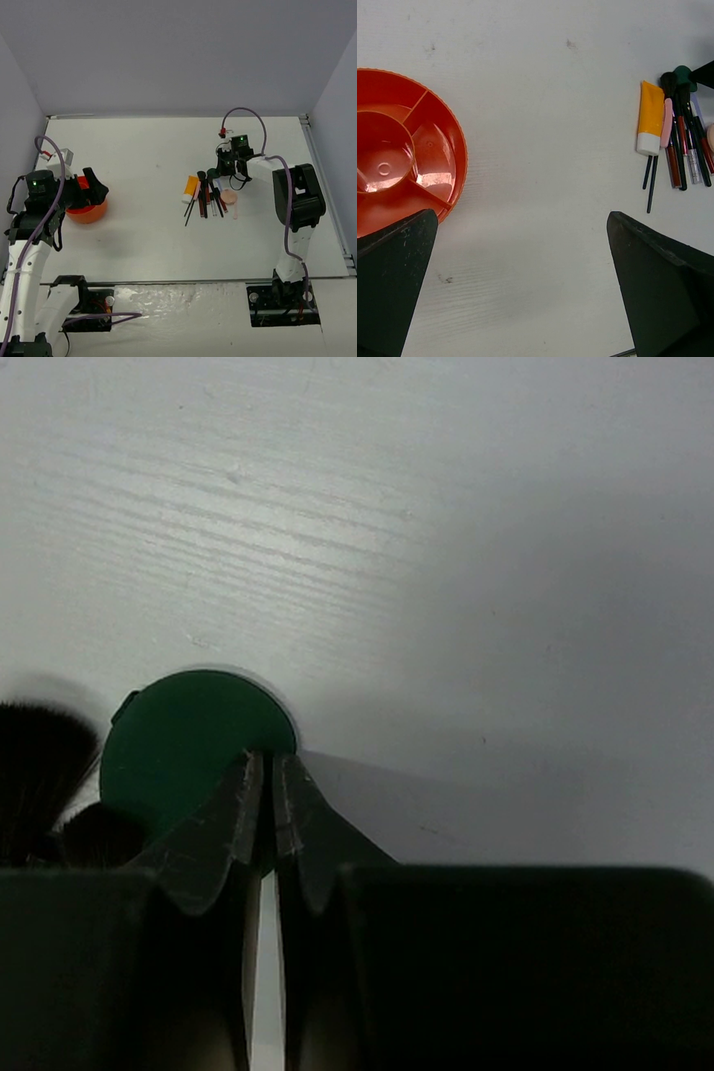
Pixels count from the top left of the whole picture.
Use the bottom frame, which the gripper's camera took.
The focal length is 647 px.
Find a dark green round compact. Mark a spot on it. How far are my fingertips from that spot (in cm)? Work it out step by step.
Where the fingertips would meet: at (267, 766), depth: about 14.9 cm
Dark green round compact: at (179, 746), depth: about 15.1 cm
Ahead = object depth - fingertip depth = 15.1 - 14.9 = 0.2 cm
Right of the fingertips: about -2.1 cm
Down from the fingertips: about -0.4 cm
Total distance = sqrt(ahead^2 + right^2 + down^2) = sqrt(0.2^2 + (-2.1)^2 + (-0.4)^2) = 2.1 cm
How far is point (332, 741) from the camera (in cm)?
14.7
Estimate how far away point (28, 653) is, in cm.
16.2
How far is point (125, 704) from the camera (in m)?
0.156
